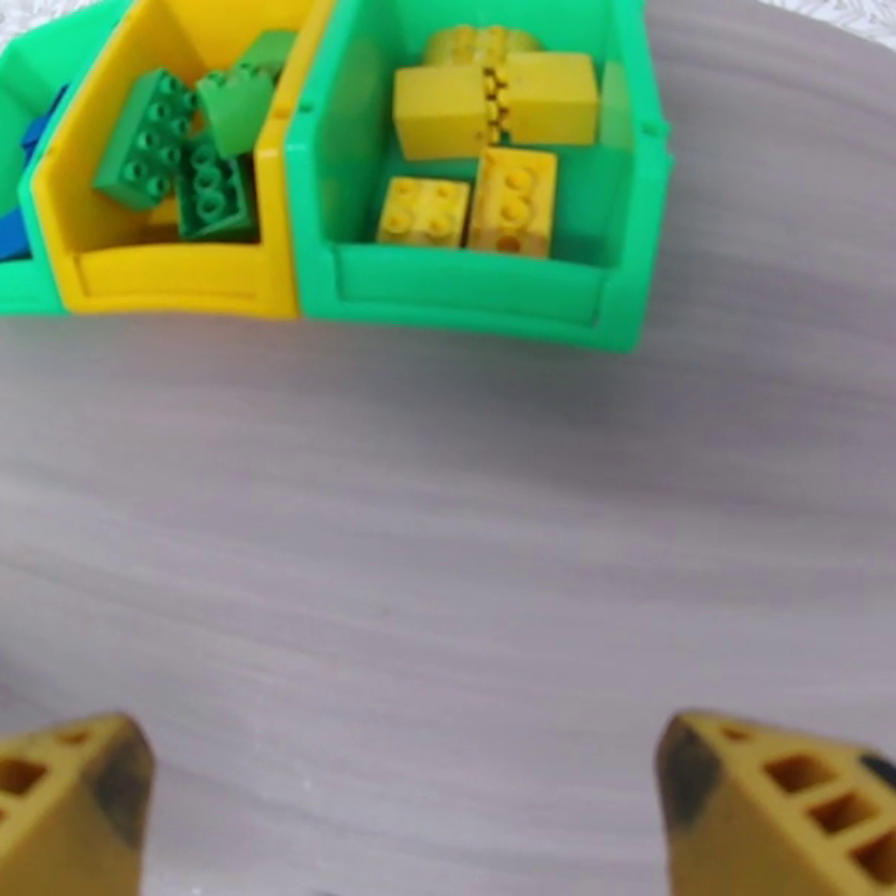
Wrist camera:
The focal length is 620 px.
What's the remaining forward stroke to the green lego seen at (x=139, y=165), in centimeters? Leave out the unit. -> 20.2
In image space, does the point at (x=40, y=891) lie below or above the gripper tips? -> below
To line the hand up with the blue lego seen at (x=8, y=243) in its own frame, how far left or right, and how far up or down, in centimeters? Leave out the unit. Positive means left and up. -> [21.8, 6.4]
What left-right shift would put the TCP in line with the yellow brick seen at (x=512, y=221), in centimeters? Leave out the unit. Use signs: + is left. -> -3.8
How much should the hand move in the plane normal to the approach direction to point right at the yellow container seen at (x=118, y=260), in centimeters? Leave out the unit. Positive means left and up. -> [12.2, 5.2]
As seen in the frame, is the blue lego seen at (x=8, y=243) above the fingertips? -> yes
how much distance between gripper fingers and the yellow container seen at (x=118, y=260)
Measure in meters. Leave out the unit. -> 0.222
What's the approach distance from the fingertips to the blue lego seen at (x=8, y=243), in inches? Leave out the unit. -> 8.9
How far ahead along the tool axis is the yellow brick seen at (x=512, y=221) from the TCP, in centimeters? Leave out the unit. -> 18.7
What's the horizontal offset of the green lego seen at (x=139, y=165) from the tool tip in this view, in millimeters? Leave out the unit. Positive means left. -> 121
